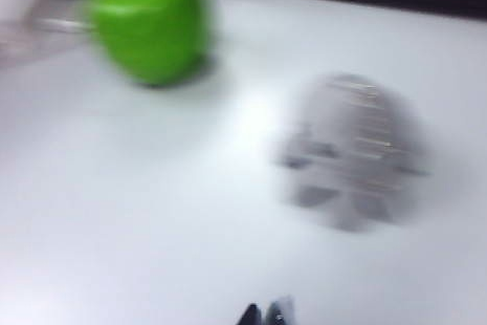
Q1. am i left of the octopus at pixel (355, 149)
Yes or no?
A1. yes

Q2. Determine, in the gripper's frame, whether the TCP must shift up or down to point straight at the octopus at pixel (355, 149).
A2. down

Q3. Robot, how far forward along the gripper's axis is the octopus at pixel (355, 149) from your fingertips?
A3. 12.5 centimeters

